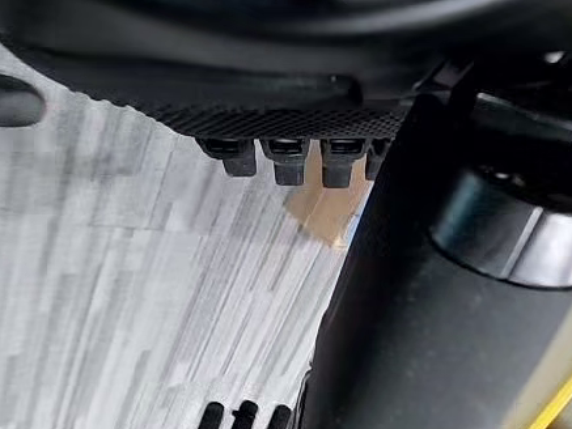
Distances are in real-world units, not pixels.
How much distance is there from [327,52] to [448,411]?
0.058 m

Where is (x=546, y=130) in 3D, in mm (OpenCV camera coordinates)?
(35, -11, 50)

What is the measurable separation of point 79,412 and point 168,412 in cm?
22.7

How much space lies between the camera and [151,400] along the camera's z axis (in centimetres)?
99.3

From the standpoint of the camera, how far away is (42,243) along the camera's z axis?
0.666 metres

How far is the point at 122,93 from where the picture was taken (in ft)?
0.224

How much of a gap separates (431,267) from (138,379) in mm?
1011

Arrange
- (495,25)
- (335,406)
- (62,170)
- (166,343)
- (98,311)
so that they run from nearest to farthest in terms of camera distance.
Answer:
(495,25) → (335,406) → (62,170) → (98,311) → (166,343)

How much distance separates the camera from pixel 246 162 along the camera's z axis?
0.166 metres

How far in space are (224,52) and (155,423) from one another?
116.8 centimetres

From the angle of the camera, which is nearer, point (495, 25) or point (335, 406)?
point (495, 25)

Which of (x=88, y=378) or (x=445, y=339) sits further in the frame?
(x=88, y=378)

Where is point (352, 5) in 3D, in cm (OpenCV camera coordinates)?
(0.8, -2.5, 4.7)

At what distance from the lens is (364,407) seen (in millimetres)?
66

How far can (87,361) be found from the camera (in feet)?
2.735

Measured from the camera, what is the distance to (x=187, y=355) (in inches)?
38.70

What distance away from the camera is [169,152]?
692 millimetres

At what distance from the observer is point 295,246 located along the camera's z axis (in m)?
1.010

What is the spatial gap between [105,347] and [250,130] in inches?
33.87

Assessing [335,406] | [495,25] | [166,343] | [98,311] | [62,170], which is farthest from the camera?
[166,343]

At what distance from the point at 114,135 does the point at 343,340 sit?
0.641 m

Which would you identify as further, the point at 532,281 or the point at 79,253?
the point at 79,253

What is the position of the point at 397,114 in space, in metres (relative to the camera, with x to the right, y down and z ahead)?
(0.022, -0.020, 0.077)
